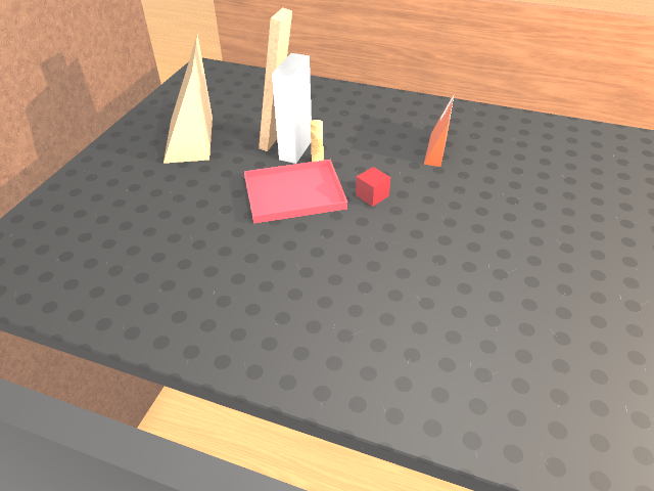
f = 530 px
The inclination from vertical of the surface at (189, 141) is 0°.
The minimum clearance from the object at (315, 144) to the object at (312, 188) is 0.005 m.
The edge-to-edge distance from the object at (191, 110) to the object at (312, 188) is 0.083 m.
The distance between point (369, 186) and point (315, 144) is 0.129 m.
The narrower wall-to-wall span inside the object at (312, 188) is 0.109 m.
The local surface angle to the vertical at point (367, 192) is 0°.
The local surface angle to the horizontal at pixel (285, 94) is 90°.
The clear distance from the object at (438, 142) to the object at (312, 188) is 0.152 m.
